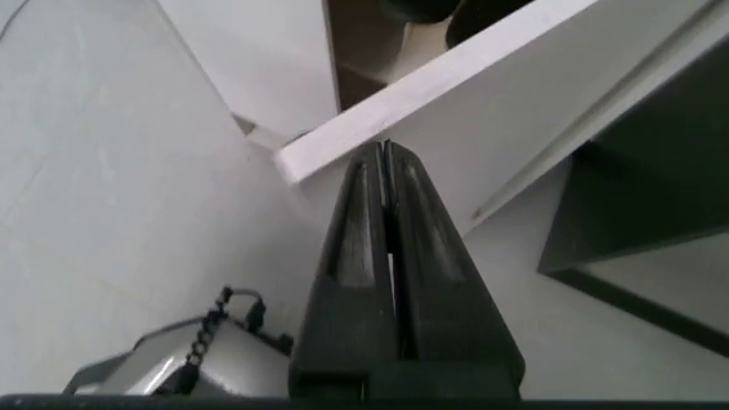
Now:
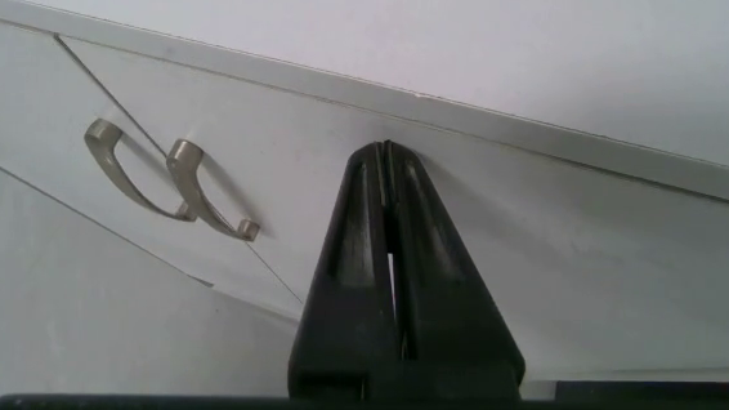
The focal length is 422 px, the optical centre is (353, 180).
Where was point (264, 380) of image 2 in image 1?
[287, 217]
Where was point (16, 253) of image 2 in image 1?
[70, 92]
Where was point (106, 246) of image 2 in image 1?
[152, 94]
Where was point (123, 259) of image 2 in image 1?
[167, 106]
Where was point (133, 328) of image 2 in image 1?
[175, 163]
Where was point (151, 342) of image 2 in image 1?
[190, 176]
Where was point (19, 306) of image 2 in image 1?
[75, 136]
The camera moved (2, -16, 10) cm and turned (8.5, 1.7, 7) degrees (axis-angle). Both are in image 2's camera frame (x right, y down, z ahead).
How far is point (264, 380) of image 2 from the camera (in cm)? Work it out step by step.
In image 1: (287, 217)
Lens distortion: small
With the camera's turn undone = (287, 217) rotated by (-8.5, -1.7, -7) degrees = (281, 290)
Disparity in y = 290 - 380 = -90 px
Pixels from centre = 290 - 180 = 110 px
Depth = (focal length · move down - pixels from centre · move ahead) / disparity = (422 · (-16) - 110 · 10) / (-90) = (-6752 - 1100) / (-90) = -7852 / (-90) = 87.2 cm
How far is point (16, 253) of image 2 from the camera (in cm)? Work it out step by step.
In image 1: (70, 92)
Lens distortion: small
With the camera's turn undone = (70, 92) rotated by (-8.5, -1.7, -7) degrees = (51, 190)
Disparity in y = 190 - 253 = -63 px
Pixels from centre = 190 - 180 = 10 px
Depth = (focal length · move down - pixels from centre · move ahead) / disparity = (422 · (-16) - 10 · 10) / (-63) = (-6752 - 100) / (-63) = -6852 / (-63) = 108.8 cm
